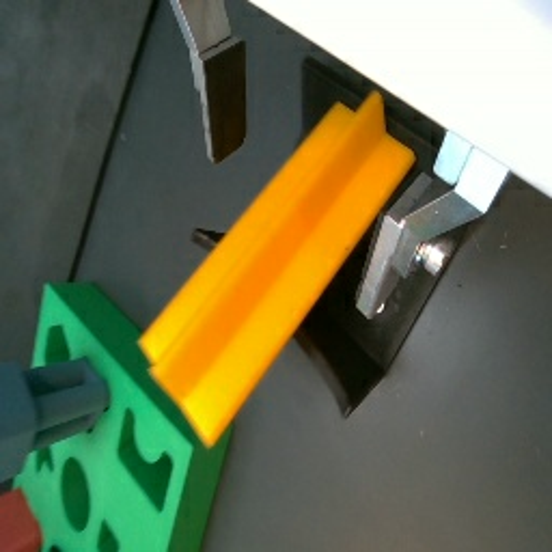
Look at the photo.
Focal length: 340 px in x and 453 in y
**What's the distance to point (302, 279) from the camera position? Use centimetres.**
16 centimetres

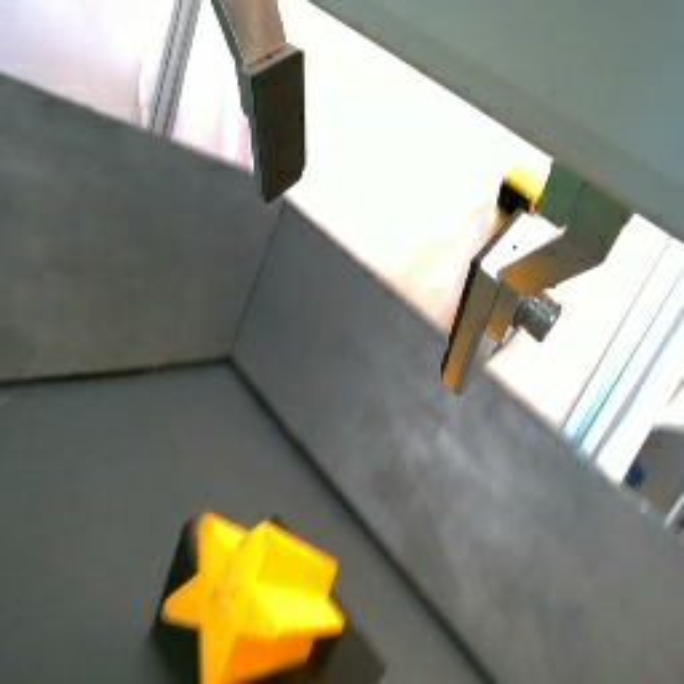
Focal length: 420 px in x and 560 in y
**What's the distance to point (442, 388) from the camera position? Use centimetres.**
50 centimetres

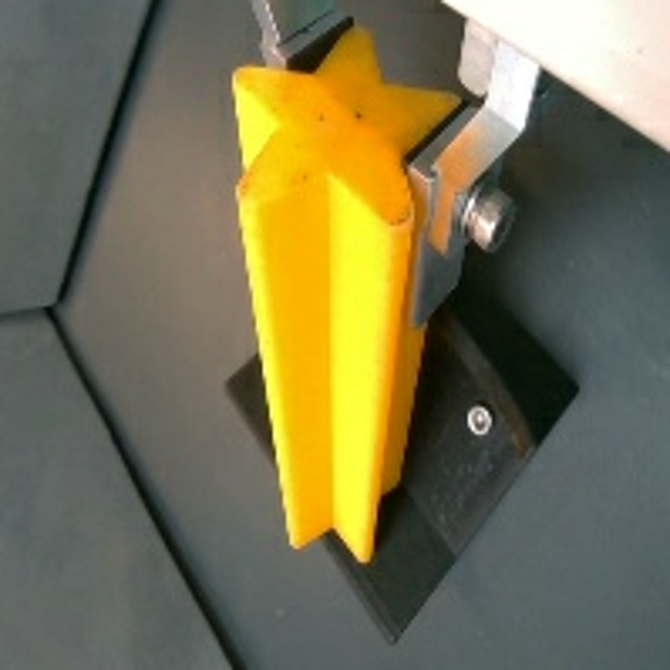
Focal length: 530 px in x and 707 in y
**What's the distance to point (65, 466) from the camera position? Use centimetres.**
36 centimetres

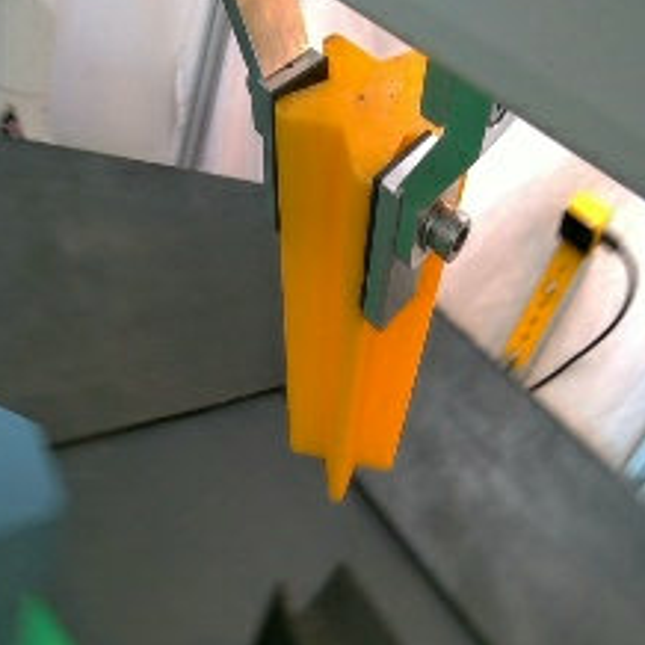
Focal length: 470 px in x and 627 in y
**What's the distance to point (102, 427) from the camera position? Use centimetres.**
43 centimetres

